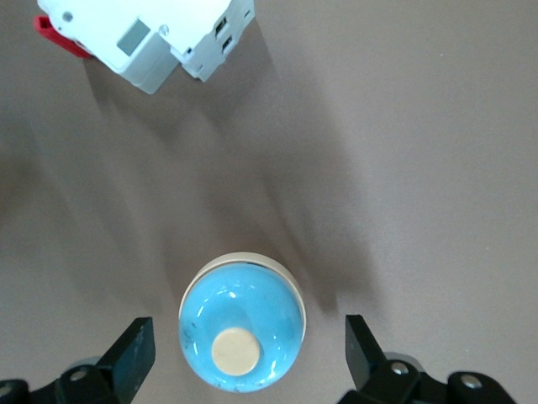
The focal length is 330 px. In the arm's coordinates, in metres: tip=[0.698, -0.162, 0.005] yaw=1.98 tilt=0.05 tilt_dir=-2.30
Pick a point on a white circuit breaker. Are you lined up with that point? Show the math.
White circuit breaker: at (140, 38)
Spot straight below the gripper: (249, 321)
Error right in the image ≈ -0.040 m
Error up in the image ≈ 0.129 m
Image right, in the arm's axes = (cos(yaw), sin(yaw)) = (cos(1.98), sin(1.98)) = (-0.398, 0.917)
Image up, in the arm's axes = (-sin(yaw), cos(yaw)) = (-0.917, -0.398)
Move = error right * image right + error up * image up = -0.040 * (-0.398, 0.917) + 0.129 * (-0.917, -0.398) = (-0.102, -0.088) m
New position = tip + move = (0.698, -0.162) + (-0.102, -0.088) = (0.596, -0.250) m
Distance to move = sqrt((-0.102)^2 + (-0.088)^2) = 0.135 m
Lined up (within 0.02 m)? 0.135 >= 0.02, so no
